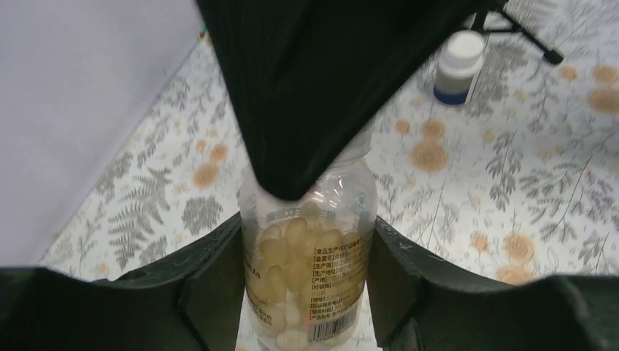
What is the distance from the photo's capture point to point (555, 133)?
0.38 meters

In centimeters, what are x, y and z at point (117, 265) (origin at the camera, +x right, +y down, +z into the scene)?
(-27.2, 12.2, 43.6)

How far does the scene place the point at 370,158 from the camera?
16.46 inches

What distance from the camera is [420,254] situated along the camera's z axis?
3.65 inches

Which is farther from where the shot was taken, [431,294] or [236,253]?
[236,253]

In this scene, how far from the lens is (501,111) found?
0.40 meters

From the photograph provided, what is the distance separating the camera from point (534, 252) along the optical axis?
32.9 centimetres

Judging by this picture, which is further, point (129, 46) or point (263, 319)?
point (129, 46)

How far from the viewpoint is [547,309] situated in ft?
0.12

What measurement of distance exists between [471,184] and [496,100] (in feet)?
0.42

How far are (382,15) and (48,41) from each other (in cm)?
53.3

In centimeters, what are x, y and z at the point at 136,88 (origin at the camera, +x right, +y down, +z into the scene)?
(-30.7, -15.8, 54.7)

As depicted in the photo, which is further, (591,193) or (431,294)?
(591,193)

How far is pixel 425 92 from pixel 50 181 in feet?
1.87

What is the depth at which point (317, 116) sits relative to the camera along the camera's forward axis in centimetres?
7.2

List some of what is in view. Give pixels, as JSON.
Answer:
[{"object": "clear bottle", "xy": [310, 271]}]

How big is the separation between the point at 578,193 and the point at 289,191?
398 millimetres

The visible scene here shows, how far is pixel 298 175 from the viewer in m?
0.08
